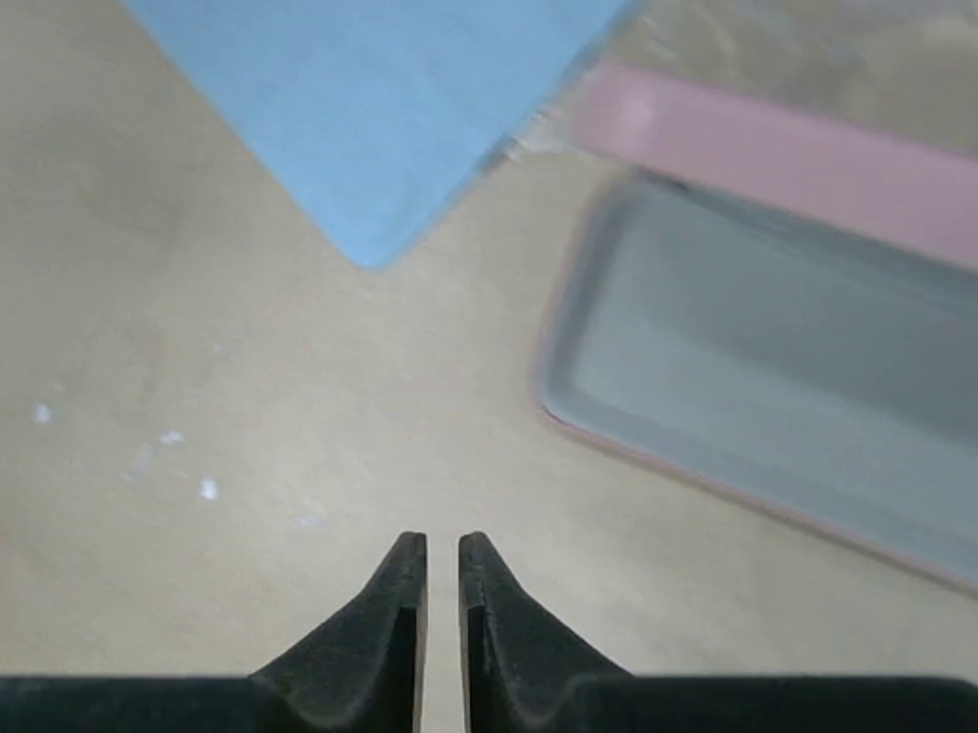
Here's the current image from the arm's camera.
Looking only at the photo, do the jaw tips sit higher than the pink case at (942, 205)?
No.

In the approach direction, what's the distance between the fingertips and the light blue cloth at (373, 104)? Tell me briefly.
The light blue cloth: 13.4 cm.

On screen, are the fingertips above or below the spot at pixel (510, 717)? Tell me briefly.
In the photo, the fingertips are above the spot at pixel (510, 717).

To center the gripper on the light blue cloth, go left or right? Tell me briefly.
Left, that's it.

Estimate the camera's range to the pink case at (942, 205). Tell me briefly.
Close to 11.0 cm.

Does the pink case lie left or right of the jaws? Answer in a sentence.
Pretty sure it's right.

